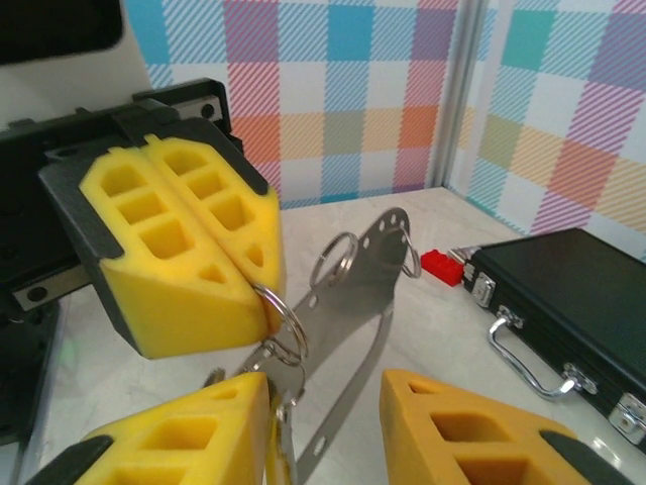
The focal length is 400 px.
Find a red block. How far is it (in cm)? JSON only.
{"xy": [442, 267], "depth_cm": 56.7}
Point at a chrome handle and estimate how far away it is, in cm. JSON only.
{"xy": [570, 383], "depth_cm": 38.5}
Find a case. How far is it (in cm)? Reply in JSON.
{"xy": [566, 290], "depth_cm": 45.1}
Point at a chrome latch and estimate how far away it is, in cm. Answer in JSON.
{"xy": [627, 418], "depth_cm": 35.0}
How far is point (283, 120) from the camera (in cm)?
71.9
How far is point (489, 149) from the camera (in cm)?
78.0
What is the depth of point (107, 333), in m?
0.457
